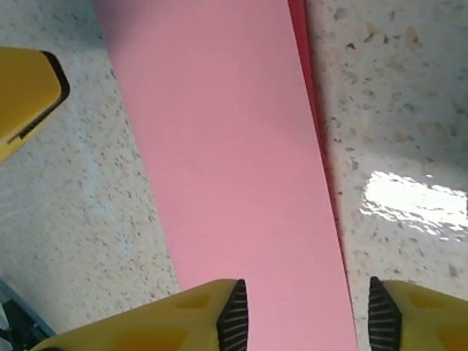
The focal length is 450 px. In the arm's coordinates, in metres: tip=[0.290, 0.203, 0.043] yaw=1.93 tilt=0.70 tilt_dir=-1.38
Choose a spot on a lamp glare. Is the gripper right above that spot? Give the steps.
Lamp glare: at (427, 204)
Where the gripper would land: (393, 229)
Offset right in the picture ≈ 0.009 m
Offset up in the picture ≈ 0.010 m
Picture right, in the arm's axes = (cos(yaw), sin(yaw)) = (cos(1.93), sin(1.93)) = (-0.352, 0.936)
Picture up, in the arm's axes = (-sin(yaw), cos(yaw)) = (-0.936, -0.352)
Move = offset right × picture right + offset up × picture up = 0.009 × (-0.352, 0.936) + 0.010 × (-0.936, -0.352) = (-0.013, 0.005) m
Target = tip + move = (0.290, 0.203) + (-0.013, 0.005) = (0.277, 0.208) m
Distance to move = √((-0.013)² + 0.005²) = 0.014 m
Lined up (within 0.02 m)? 0.014 < 0.02, so yes
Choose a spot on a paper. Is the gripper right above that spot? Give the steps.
Paper: at (221, 107)
Where the gripper would land: (393, 229)
Offset right in the picture ≈ -0.064 m
Offset up in the picture ≈ 0.022 m
Picture right, in the arm's axes = (cos(yaw), sin(yaw)) = (cos(1.93), sin(1.93)) = (-0.352, 0.936)
Picture up, in the arm's axes = (-sin(yaw), cos(yaw)) = (-0.936, -0.352)
Move = offset right × picture right + offset up × picture up = -0.064 × (-0.352, 0.936) + 0.022 × (-0.936, -0.352) = (0.002, -0.068) m
Target = tip + move = (0.290, 0.203) + (0.002, -0.068) = (0.292, 0.135) m
Distance to move = √(0.002² + (-0.068)²) = 0.068 m
Lined up (within 0.02 m)? 0.068 ≥ 0.02, so no
